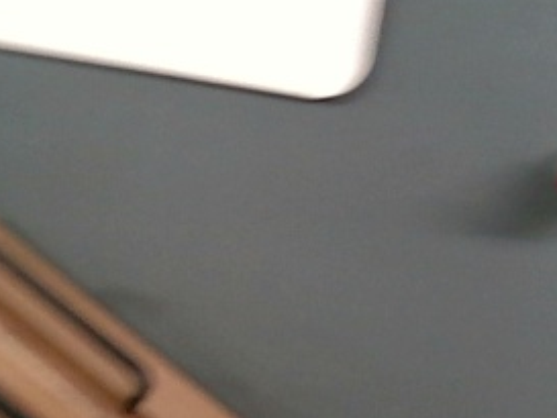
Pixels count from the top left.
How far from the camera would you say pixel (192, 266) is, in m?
0.664 m.

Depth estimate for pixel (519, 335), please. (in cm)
61.0 cm.

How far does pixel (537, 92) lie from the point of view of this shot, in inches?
23.7 in.

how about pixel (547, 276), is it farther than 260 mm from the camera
Yes.

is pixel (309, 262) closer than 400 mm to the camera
No.

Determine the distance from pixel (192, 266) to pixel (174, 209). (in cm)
5.0 cm.

